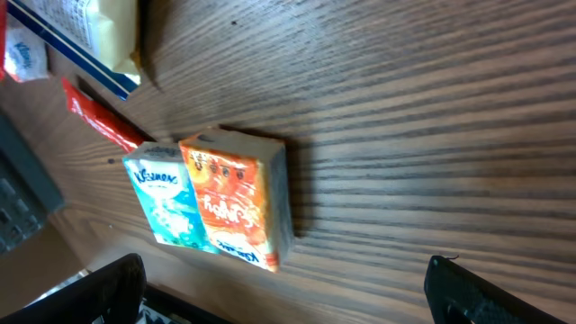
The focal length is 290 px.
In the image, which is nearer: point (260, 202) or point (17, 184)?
point (260, 202)

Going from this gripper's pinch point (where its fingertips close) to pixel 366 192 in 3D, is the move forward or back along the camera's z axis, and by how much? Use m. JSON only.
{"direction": "forward", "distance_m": 0.037}

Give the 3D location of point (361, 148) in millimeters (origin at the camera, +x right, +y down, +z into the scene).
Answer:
(32, -6, 123)

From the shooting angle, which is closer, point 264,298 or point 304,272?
point 304,272

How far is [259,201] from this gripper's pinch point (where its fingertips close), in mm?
45

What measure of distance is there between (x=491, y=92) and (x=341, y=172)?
0.065 metres

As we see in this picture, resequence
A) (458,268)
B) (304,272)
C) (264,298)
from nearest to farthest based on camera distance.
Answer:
(458,268), (304,272), (264,298)

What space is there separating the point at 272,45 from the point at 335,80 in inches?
1.22

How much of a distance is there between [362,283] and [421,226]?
0.060m

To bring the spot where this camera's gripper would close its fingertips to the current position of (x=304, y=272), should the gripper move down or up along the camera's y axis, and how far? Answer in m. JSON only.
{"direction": "down", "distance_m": 0.038}

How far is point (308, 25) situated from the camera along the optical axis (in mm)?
109

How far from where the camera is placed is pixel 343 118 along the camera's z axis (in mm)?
120

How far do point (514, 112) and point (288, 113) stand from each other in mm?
83

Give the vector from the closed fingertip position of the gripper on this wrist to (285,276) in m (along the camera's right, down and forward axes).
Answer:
(0.001, 0.048, 0.114)

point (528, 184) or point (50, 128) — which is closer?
point (528, 184)

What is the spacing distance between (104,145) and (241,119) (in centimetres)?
18.7

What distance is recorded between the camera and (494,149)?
95mm

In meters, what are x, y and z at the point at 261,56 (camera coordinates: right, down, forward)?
(-0.010, -0.046, 0.127)

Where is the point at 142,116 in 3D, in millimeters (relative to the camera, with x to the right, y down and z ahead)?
(-101, -32, 206)

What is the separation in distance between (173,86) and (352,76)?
0.363ft

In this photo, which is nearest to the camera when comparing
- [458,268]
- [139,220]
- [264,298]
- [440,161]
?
[458,268]

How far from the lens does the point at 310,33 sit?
4.32 inches

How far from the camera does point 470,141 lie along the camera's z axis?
9.8 cm

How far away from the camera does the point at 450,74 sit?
91mm

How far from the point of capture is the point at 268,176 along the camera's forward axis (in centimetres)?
13.0

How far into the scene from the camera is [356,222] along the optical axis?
5.71 inches

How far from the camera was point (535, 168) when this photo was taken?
9.1 centimetres
